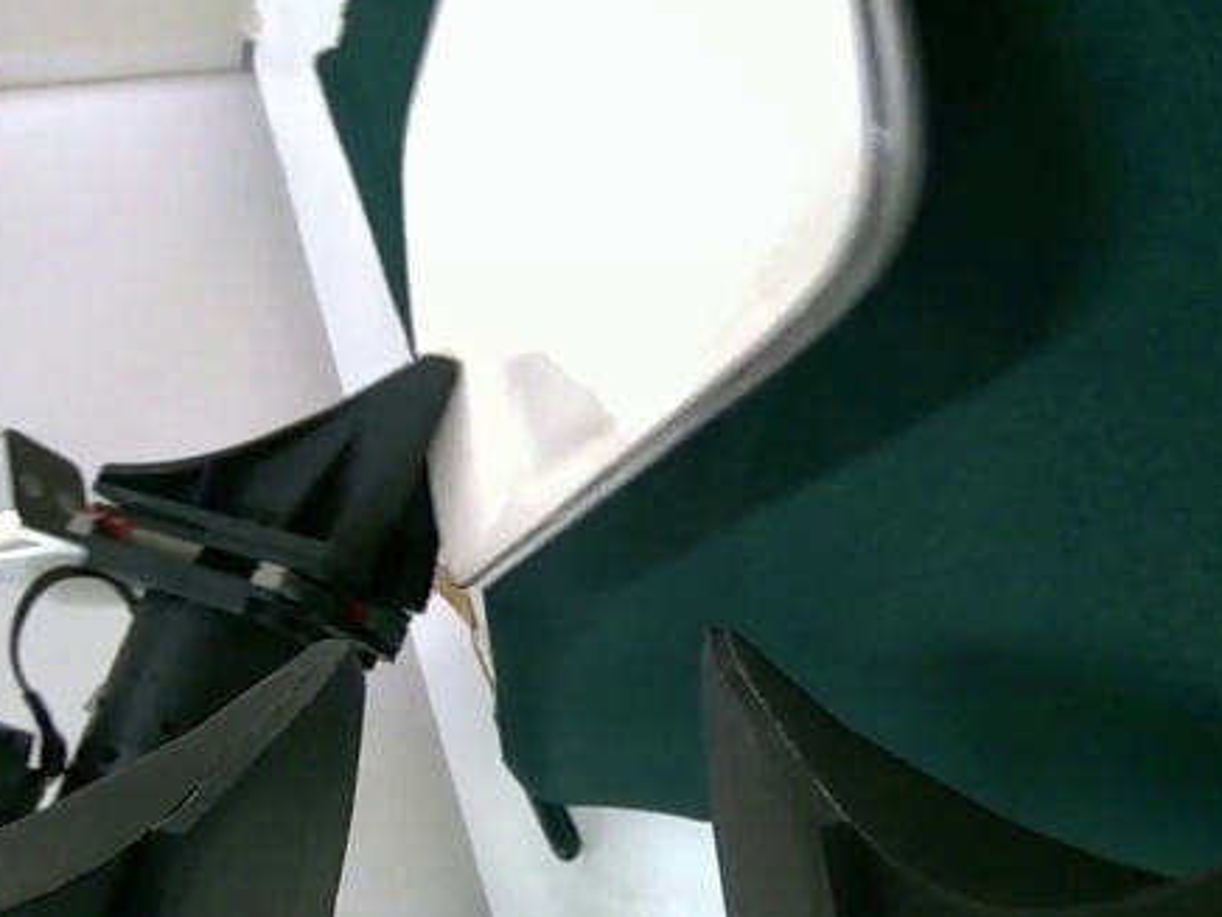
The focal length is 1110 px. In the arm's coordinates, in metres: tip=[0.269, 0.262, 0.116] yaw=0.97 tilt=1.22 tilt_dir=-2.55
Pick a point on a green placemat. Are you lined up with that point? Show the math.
Green placemat: pixel (1097, 520)
Spot straight below the gripper: (1028, 533)
Offset right in the picture ~ 0.012 m
Offset up in the picture ~ 0.008 m
Picture right, in the arm's axes = (cos(yaw), sin(yaw)) = (cos(0.97), sin(0.97)) = (0.565, 0.825)
Picture up, in the arm's axes = (-sin(yaw), cos(yaw)) = (-0.825, 0.565)
Move = offset right * picture right + offset up * picture up = 0.012 * (0.565, 0.825) + 0.008 * (-0.825, 0.565) = (0.000, 0.014) m
Goal = tip + move = (0.269, 0.262) + (0.000, 0.014) = (0.269, 0.276) m
Length of the move = sqrt(0.000**2 + 0.014**2) = 0.014 m
Lined up (within 0.02 m)? 0.014 < 0.02, so yes
